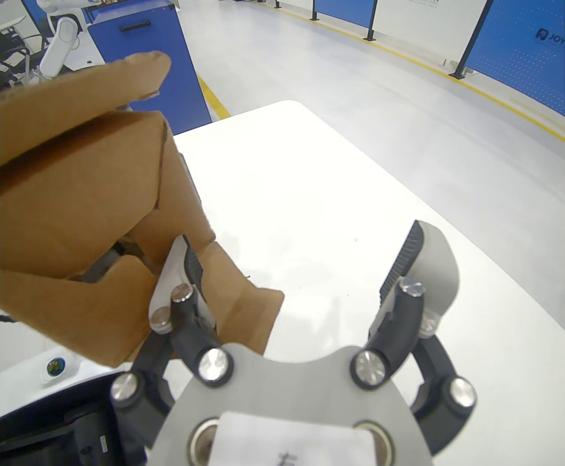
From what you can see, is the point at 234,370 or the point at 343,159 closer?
the point at 234,370

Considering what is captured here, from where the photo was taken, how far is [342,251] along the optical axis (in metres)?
0.384

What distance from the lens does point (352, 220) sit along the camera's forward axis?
0.421 metres

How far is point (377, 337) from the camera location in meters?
0.065

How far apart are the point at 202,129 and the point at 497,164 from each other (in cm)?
198.4

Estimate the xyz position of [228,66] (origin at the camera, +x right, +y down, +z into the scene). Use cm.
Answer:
(-70.5, -192.8, 252.6)

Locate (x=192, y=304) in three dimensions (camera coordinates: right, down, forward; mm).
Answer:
(-36, 31, 81)

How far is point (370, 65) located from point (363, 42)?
2.854 ft

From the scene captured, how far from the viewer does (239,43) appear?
9.877 ft

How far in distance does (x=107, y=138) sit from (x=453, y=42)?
136.48 inches

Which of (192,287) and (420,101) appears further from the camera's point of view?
(420,101)

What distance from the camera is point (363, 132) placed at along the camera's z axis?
168.7 cm

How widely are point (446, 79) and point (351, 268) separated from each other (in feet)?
10.066

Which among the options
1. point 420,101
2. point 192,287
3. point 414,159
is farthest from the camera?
point 420,101

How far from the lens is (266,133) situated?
0.586 meters

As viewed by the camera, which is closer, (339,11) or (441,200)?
(441,200)

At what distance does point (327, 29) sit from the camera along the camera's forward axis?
3314 millimetres

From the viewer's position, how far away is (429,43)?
240.3cm

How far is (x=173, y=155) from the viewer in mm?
94

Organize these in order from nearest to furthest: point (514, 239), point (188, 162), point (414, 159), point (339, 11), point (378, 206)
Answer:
point (378, 206), point (188, 162), point (514, 239), point (414, 159), point (339, 11)

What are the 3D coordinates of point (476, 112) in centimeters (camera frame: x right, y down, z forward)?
(176.4, -102.8, 187.5)

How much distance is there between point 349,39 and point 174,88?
3.061 metres

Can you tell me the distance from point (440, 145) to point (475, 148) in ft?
0.921
